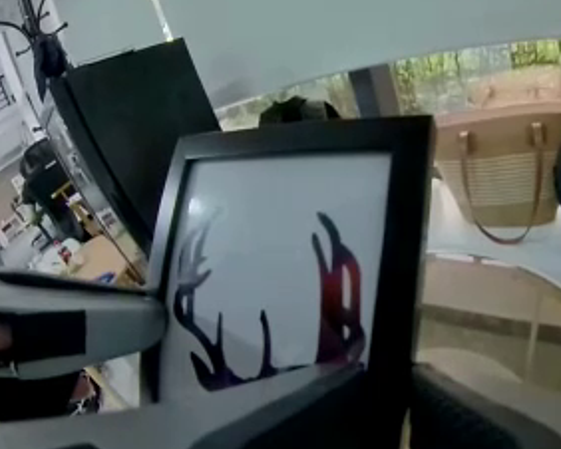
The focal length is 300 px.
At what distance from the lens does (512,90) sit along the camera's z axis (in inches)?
26.59

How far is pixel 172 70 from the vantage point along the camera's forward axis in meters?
0.802

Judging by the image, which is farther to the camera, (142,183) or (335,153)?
(142,183)

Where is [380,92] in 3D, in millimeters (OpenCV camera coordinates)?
(264, -377, 766)

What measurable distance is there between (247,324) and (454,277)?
0.492 metres

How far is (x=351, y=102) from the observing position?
0.907 m

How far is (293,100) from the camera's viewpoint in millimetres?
893

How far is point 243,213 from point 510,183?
0.580 meters

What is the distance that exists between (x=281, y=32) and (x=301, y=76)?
140 mm

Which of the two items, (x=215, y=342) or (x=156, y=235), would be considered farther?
(x=156, y=235)

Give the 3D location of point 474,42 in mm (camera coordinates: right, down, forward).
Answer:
(371, -385, 464)

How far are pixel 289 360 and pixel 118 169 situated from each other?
77.2 cm

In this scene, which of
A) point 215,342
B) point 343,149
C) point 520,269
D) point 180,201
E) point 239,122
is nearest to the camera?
point 343,149

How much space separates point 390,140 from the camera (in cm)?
11.4

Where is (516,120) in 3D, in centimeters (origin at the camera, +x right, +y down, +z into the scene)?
(42.0, -19.9, 41.5)

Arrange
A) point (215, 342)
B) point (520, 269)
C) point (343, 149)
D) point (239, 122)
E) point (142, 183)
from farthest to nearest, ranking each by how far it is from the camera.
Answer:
point (239, 122), point (142, 183), point (520, 269), point (215, 342), point (343, 149)

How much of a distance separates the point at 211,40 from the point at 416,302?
3.849ft

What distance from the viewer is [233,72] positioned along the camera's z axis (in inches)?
40.45

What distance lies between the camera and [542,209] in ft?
1.536

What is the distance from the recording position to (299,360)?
0.412 feet

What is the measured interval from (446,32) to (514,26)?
0.145m

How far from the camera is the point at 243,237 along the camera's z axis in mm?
149

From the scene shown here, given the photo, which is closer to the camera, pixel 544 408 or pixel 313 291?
pixel 544 408
